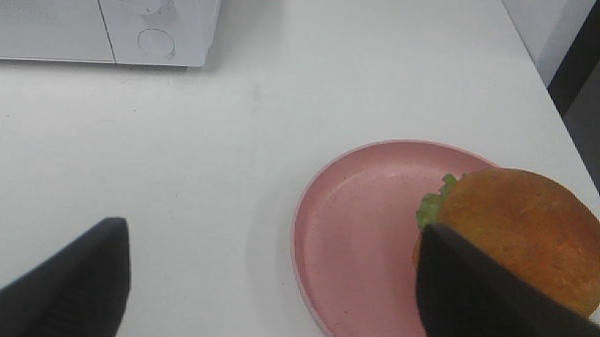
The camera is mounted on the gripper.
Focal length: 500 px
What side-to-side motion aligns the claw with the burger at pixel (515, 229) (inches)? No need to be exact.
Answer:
right by 5 in
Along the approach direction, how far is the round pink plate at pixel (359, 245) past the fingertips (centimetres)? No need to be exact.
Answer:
approximately 22 cm
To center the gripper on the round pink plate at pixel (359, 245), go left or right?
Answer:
right
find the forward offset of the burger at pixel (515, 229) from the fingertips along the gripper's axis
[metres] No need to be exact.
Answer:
approximately 0.12 m
